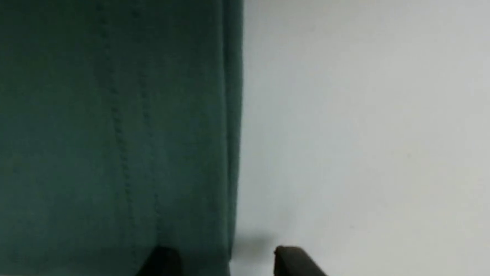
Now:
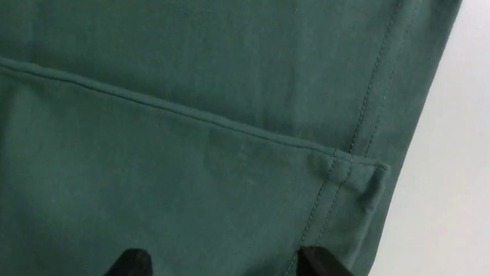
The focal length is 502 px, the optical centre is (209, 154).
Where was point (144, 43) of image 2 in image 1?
out of view
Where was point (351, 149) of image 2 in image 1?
out of view
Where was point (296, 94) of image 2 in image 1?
out of view
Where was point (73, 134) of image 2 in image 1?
out of view
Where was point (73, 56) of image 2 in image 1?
out of view
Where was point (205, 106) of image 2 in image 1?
out of view
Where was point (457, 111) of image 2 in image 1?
out of view
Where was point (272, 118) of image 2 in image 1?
out of view
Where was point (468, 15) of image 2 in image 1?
out of view
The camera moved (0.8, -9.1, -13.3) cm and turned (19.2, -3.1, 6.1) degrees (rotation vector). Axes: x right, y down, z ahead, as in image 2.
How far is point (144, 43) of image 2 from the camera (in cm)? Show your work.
Same point in image 1: out of view, so can't triangulate
Depth by eye ~ 19.6 cm
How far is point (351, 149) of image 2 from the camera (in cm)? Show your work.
Same point in image 1: out of view, so can't triangulate
Depth by eye ~ 20.9 cm
